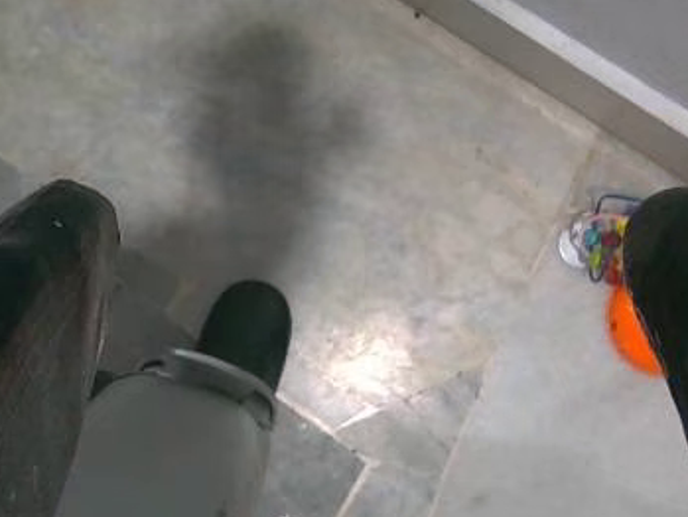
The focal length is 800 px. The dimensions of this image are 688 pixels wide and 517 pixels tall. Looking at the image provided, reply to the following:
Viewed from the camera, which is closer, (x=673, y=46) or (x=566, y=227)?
(x=673, y=46)

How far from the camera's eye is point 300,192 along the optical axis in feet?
2.12

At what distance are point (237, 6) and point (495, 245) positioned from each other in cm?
28.8

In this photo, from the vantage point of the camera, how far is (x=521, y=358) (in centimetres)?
65.6

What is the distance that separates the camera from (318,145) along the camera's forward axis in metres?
0.65

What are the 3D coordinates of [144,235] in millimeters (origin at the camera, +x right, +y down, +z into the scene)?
(-162, -19, 641)

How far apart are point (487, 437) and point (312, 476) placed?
0.14 m

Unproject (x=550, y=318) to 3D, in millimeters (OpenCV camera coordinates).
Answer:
(164, 46, 655)

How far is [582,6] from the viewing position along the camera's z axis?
0.51 m

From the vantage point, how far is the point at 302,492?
653 millimetres

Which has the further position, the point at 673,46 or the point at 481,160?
the point at 481,160

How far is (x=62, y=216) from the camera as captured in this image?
87 mm

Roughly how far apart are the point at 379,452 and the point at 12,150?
38.5 cm

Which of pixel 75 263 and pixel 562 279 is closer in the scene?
pixel 75 263

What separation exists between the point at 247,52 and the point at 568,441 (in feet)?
1.33

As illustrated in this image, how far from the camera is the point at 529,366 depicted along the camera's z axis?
656mm

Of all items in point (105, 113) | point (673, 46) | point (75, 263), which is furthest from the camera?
point (105, 113)

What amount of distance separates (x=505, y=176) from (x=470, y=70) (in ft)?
0.30

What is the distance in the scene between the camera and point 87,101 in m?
0.64

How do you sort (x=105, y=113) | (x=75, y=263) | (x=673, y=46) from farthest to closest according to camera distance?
(x=105, y=113), (x=673, y=46), (x=75, y=263)

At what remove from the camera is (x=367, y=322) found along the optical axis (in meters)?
0.65

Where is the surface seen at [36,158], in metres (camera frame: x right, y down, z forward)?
(-0.253, -0.082, 0.637)

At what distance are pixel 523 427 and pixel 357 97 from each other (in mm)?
294
